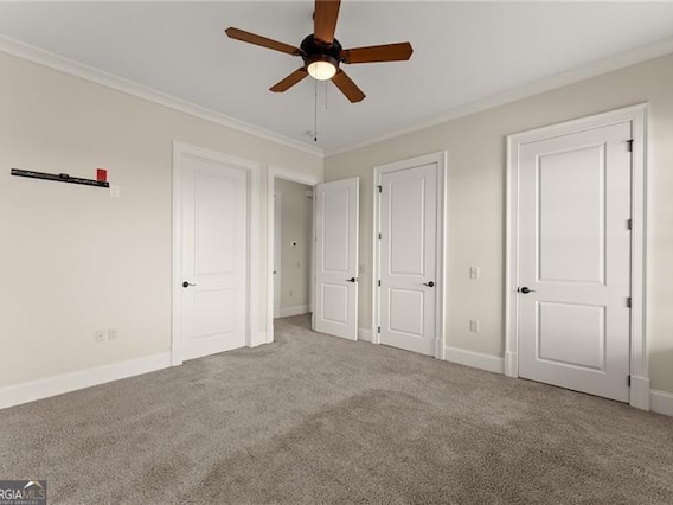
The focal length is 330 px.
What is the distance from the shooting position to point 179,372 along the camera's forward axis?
3441mm

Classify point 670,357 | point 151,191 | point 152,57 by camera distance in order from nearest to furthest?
point 670,357 < point 152,57 < point 151,191

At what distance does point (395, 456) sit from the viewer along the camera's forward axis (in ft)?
6.41

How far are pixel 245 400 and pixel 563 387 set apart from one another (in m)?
2.80

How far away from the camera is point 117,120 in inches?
129

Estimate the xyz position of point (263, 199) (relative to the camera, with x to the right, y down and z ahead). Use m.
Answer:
(-0.97, -0.71, 4.50)

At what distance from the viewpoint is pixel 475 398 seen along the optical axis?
2.72 metres

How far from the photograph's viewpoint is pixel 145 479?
1.82 m

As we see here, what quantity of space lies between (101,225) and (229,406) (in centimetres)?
205

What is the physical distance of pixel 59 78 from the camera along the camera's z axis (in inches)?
116

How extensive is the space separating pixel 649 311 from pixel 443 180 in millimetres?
2187

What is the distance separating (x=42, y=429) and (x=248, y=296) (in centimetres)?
229

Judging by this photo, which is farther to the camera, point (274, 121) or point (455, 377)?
point (274, 121)

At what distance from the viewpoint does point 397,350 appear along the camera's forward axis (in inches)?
164

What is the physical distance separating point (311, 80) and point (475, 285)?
8.76ft

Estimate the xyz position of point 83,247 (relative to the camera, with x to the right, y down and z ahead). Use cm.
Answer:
(-226, -5, 308)

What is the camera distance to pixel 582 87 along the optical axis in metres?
2.83

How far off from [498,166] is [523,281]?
120 cm

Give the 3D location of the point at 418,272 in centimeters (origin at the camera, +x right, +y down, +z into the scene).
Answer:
(102, 24, 402)

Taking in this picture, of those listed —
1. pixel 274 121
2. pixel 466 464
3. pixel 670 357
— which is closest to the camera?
pixel 466 464

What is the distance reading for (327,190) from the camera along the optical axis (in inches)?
197

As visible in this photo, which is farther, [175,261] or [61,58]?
[175,261]

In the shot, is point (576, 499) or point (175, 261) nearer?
point (576, 499)
